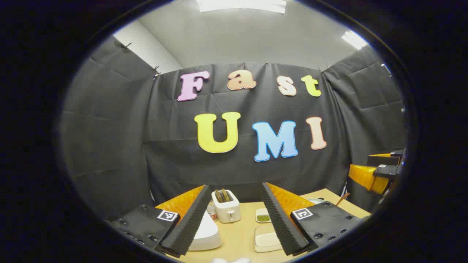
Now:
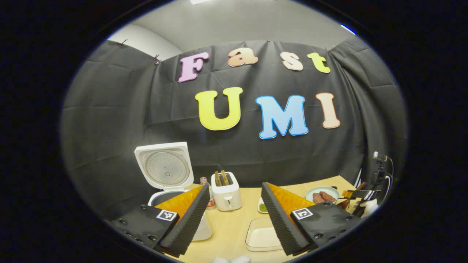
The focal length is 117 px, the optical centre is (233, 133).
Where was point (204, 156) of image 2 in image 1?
[203, 176]
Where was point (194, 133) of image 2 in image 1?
[192, 154]
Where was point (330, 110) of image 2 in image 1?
[318, 132]
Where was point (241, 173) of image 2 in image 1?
[237, 191]
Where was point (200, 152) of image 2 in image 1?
[199, 172]
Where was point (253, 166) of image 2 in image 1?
[248, 184]
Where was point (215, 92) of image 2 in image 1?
[214, 116]
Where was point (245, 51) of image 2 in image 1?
[244, 74]
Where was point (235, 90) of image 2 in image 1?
[234, 115]
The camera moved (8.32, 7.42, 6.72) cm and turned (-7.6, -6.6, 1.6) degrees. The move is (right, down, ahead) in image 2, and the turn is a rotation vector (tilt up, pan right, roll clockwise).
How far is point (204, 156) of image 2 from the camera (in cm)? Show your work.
Same point in image 1: (203, 176)
Lens distortion: too large to triangulate
Depth ≈ 85.0 cm
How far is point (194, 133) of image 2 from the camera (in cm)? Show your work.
Same point in image 1: (192, 154)
Lens distortion: too large to triangulate
Depth ≈ 85.0 cm
